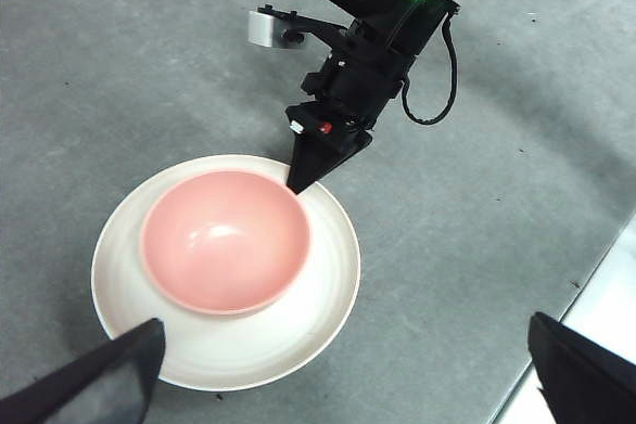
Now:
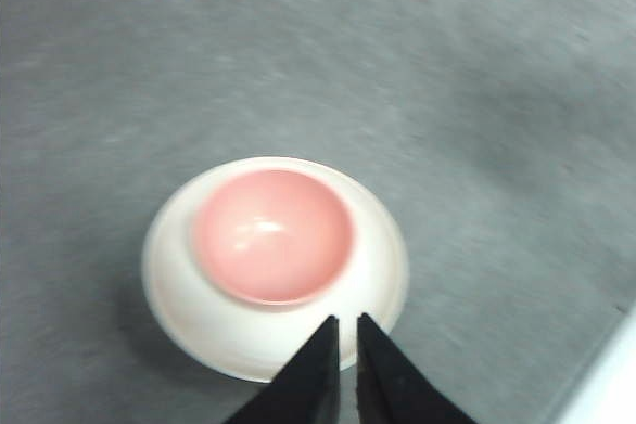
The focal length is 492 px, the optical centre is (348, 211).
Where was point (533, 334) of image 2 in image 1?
[490, 316]
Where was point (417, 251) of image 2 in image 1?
[374, 242]
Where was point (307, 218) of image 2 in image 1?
[261, 218]
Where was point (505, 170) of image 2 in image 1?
[459, 157]
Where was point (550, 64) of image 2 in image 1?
[501, 48]
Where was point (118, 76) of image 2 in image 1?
[63, 85]
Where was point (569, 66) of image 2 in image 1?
[520, 49]
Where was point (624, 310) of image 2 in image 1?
[579, 285]
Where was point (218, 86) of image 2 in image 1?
[167, 89]
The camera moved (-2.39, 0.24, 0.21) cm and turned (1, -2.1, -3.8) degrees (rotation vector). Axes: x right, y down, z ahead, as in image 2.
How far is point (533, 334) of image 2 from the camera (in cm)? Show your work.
Same point in image 1: (490, 316)
Lens distortion: small
Without the rotation = (490, 316) rotated by (-1, 2.1, 3.8) degrees = (503, 336)
Parallax in x = 503 − 533 = -30 px
Pixels from centre = 503 − 348 = 155 px
Depth = (focal length × move right − pixels from centre × move ahead) ÷ parallax = (492 × (-2.39) − 155 × 0.21) ÷ (-30) = (-1175.88 − 32.55) ÷ (-30) = -1208.43 ÷ (-30) = 40.3 cm
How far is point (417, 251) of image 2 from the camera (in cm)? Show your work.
Same point in image 1: (374, 242)
Lens distortion: small
Without the rotation = (374, 242) rotated by (-1, 2.1, 3.8) degrees = (390, 253)
Parallax in x = 390 − 417 = -27 px
Pixels from centre = 390 − 348 = 42 px
Depth = (focal length × move right − pixels from centre × move ahead) ÷ parallax = (492 × (-2.39) − 42 × 0.21) ÷ (-27) = (-1175.88 − 8.82) ÷ (-27) = -1184.7 ÷ (-27) = 43.9 cm
